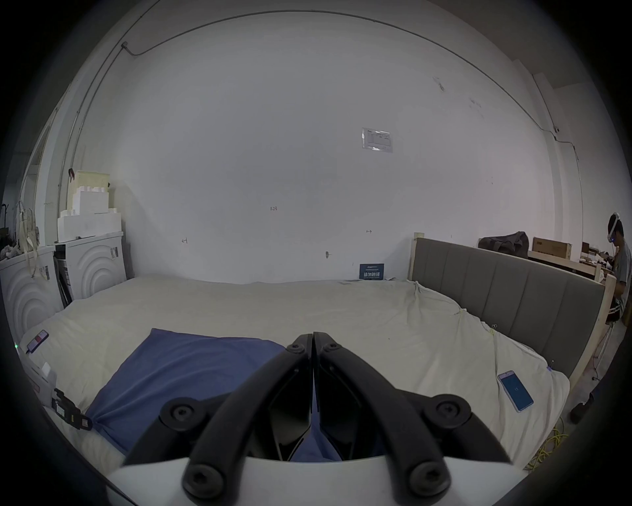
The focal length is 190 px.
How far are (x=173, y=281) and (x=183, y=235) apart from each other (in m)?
0.316

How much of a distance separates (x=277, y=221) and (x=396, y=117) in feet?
3.721

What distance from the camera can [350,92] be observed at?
3.243 feet

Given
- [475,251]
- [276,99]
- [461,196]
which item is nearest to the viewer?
[475,251]

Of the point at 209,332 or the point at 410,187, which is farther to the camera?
the point at 410,187

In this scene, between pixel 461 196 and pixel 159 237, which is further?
pixel 461 196

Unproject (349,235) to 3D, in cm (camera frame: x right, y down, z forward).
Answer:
(21.1, -11.3, 116.8)

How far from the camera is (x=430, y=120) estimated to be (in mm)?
1060

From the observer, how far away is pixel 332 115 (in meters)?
1.018

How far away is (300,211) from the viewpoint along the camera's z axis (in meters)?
1.116

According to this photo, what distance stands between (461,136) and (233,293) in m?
2.123

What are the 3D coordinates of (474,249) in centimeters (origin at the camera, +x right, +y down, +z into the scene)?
(69.0, -1.6, 62.9)

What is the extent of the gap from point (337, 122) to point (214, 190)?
911 mm

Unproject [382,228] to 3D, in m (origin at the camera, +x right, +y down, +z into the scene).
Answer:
(0.440, -0.163, 1.179)

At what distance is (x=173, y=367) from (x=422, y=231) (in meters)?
1.510

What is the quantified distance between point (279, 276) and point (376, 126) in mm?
1216

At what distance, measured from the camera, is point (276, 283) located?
110.4cm

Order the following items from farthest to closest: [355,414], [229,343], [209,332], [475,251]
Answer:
[475,251]
[209,332]
[229,343]
[355,414]

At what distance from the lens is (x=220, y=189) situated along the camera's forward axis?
1045mm

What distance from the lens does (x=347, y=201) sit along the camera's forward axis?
1130 millimetres

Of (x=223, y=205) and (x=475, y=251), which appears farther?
(x=223, y=205)

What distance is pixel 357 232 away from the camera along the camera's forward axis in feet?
3.833

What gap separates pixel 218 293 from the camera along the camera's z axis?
91.2 cm
